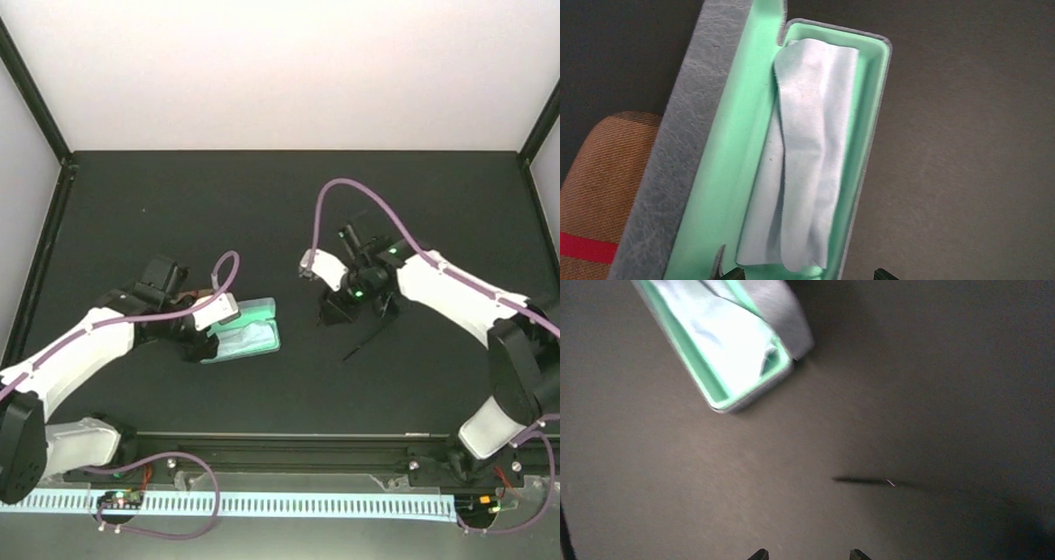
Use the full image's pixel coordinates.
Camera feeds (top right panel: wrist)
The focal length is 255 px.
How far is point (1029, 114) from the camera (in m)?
0.167
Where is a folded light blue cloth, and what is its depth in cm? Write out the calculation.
Position in the image: (808, 145)
Opposite edges: (781, 262), (820, 40)
Span in pixels = sqrt((820 - 781)**2 + (262 - 40)**2) = 225 px
True span ~ 13.0 cm
Depth = focal length * true span / span in pixels = 255 * 13.0 / 225 = 14.7 cm
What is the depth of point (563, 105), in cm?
16.5
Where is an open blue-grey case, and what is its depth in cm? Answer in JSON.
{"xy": [671, 175], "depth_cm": 7.9}
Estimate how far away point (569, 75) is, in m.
0.167
